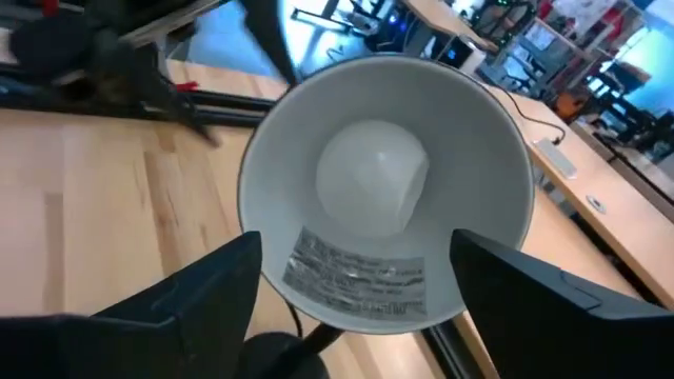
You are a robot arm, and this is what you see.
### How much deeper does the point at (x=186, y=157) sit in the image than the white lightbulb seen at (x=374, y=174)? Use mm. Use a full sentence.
The point at (x=186, y=157) sits deeper in the scene than the white lightbulb seen at (x=374, y=174), by 375 mm.

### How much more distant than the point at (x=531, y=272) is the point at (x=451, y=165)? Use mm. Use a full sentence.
The depth offset of the point at (x=451, y=165) relative to the point at (x=531, y=272) is 92 mm.

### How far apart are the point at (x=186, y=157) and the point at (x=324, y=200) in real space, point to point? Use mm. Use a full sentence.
The segment joining the point at (x=186, y=157) and the point at (x=324, y=200) has a length of 434 mm.

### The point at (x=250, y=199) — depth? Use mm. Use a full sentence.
The scene depth at the point at (x=250, y=199) is 148 mm.

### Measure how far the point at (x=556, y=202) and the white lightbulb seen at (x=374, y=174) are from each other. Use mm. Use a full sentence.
Measured in 3D, the distance from the point at (x=556, y=202) to the white lightbulb seen at (x=374, y=174) is 1179 mm.

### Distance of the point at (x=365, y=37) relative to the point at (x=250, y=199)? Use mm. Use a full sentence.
The point at (x=250, y=199) and the point at (x=365, y=37) are 3858 mm apart.

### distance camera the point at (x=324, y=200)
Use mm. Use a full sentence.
Looking through the camera, the point at (x=324, y=200) is about 180 mm away.

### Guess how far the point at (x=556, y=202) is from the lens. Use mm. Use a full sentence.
The estimated depth of the point at (x=556, y=202) from the camera is 1111 mm.

